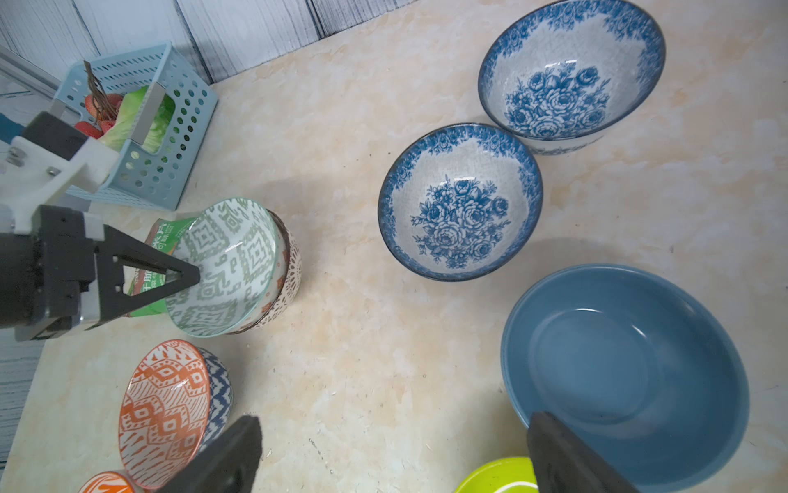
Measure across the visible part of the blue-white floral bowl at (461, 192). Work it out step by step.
Actual span ≈ 12.3 cm
Edges: (392, 252), (529, 151)
Span in pixels = sqrt((529 - 392)^2 + (252 - 151)^2) = 170 px
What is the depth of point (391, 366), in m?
0.24
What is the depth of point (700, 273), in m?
0.19
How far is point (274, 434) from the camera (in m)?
0.27
